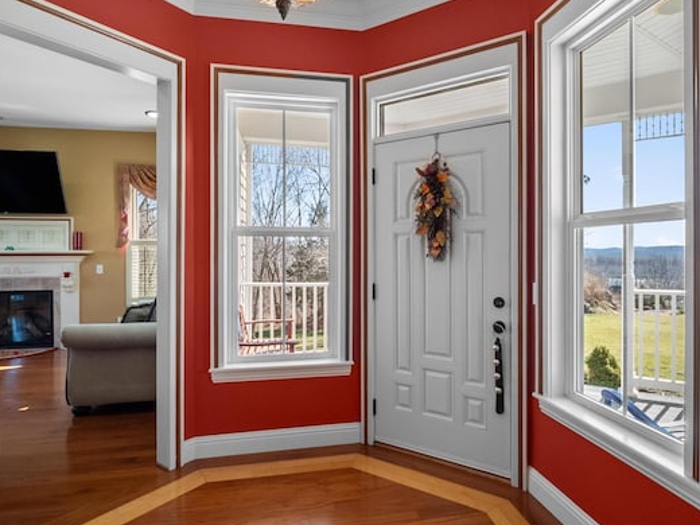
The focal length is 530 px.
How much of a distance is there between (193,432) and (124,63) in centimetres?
230

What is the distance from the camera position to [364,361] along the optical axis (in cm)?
368

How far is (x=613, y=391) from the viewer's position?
92.2 inches

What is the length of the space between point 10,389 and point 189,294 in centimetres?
319

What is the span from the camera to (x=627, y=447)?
79.1 inches

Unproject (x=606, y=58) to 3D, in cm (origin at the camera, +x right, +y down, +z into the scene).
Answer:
(118, -94, 236)

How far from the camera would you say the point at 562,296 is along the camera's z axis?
267 cm

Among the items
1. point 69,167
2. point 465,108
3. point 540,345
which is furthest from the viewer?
point 69,167

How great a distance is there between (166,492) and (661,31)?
330cm

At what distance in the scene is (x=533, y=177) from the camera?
285 centimetres

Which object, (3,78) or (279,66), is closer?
(279,66)

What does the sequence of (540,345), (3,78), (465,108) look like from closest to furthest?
(540,345), (465,108), (3,78)

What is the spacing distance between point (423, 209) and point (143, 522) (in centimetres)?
230

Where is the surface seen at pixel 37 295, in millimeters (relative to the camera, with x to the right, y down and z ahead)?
(-4362, 458, 7509)

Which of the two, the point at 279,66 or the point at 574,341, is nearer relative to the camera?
the point at 574,341

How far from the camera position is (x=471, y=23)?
10.4 ft

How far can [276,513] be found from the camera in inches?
108

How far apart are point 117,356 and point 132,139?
4.15 m

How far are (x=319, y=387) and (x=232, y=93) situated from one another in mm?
2081

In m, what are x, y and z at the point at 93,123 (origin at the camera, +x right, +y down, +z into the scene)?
(-3.48, -1.90, 7.26)

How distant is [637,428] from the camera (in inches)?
83.0

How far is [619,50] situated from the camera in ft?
7.41

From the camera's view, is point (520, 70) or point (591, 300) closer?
point (591, 300)
